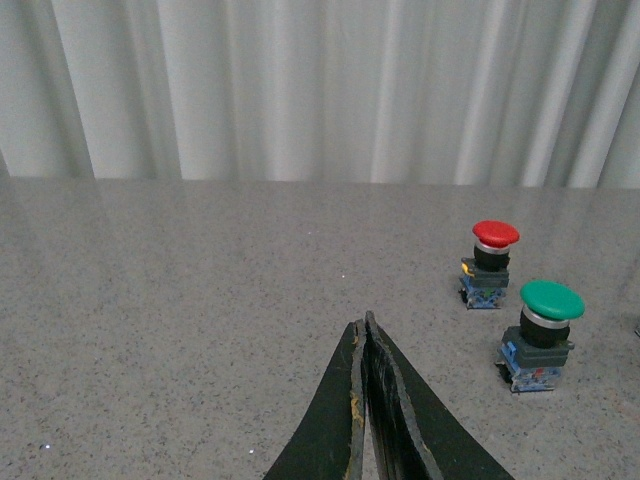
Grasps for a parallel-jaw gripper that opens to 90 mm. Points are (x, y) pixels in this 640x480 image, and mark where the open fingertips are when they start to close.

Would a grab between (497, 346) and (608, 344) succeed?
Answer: Yes

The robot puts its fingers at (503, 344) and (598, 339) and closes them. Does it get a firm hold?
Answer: Yes

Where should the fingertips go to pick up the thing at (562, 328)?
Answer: [[502, 331], [579, 329]]

